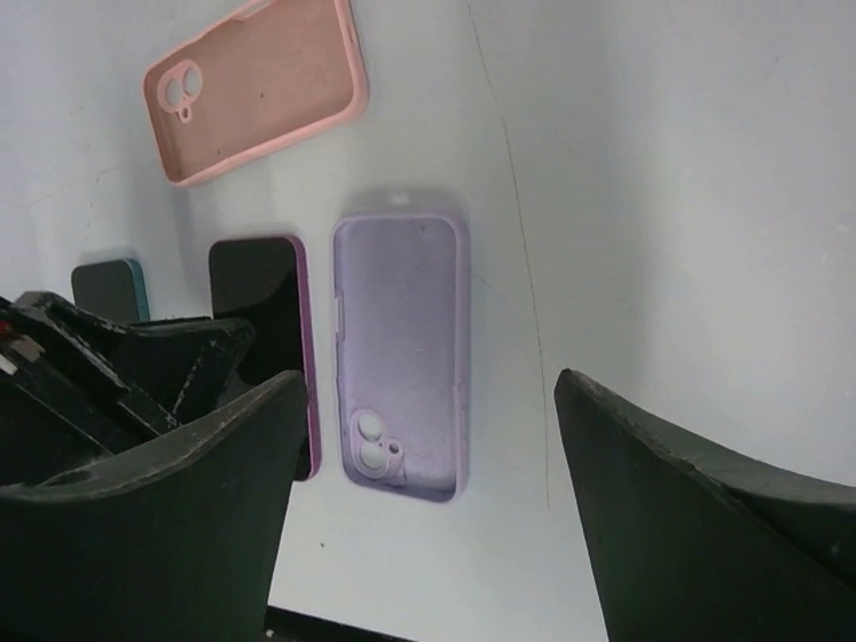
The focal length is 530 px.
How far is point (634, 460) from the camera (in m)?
0.094
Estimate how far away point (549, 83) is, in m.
0.227
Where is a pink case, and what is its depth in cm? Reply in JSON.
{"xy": [272, 76], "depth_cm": 29.0}
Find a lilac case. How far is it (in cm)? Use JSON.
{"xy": [399, 264], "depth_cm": 27.2}
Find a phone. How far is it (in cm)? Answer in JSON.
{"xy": [260, 284], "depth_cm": 31.0}
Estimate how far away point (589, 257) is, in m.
0.231
